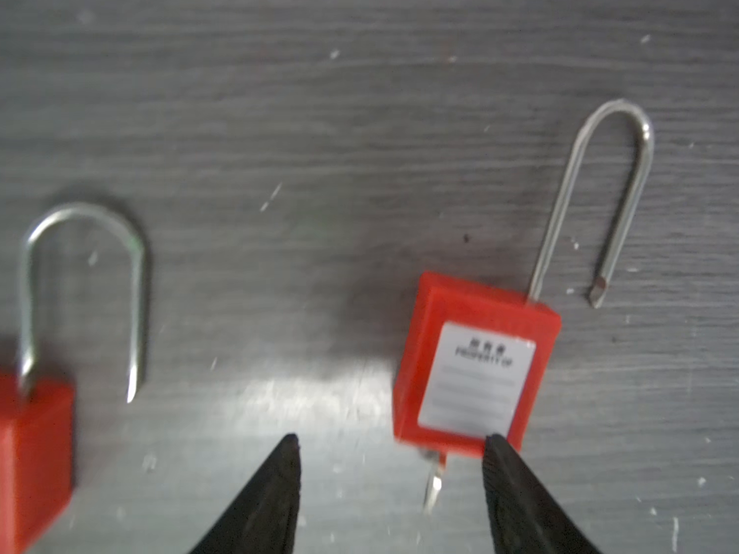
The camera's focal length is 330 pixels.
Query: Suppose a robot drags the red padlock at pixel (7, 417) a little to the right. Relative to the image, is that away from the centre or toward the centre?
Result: Toward the centre.
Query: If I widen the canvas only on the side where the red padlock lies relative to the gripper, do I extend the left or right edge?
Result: Left.
